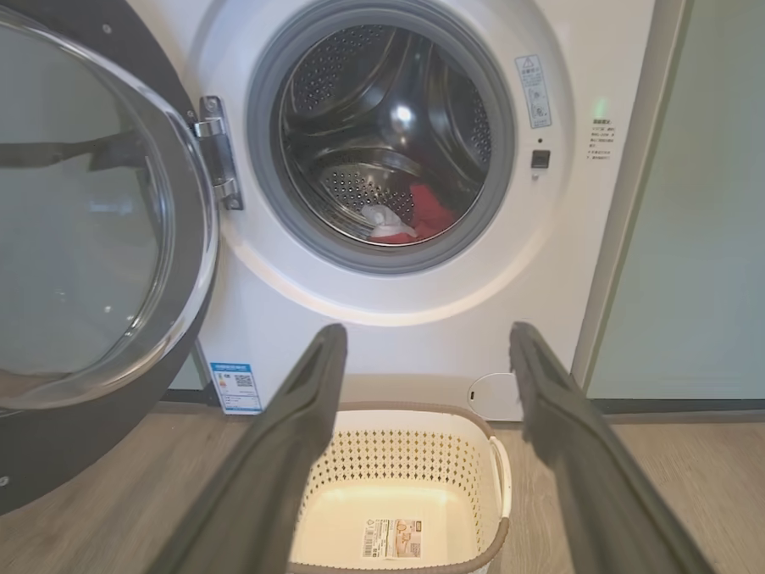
1. The steel drum seen at column 384, row 137 is the goal; which way does the door seen at column 46, row 248 move relative to the camera: farther or closer?
Farther
2. The door seen at column 46, row 248 doesn't move. Which direction in the frame, up or down, does the steel drum seen at column 384, row 137 have to travel to reach it?
Down
3. Answer farther or closer: relative to the camera, which way must the door seen at column 46, row 248 move to reach the basket seen at column 401, row 511?
Farther
4. The door seen at column 46, row 248: which way does the steel drum seen at column 384, row 137 have to move to get there, right or left?
Left
5. Horizontally in the photo, is the path from the basket seen at column 401, row 511 to the door seen at column 46, row 248 to the right or to the left?
Left
6. Down or up in the picture: which way must the basket seen at column 401, row 511 go to end up at the steel drum seen at column 384, row 137?
Up
7. Estimate the width of the steel drum seen at column 384, row 137: is it below 14in? (yes/no)
Yes
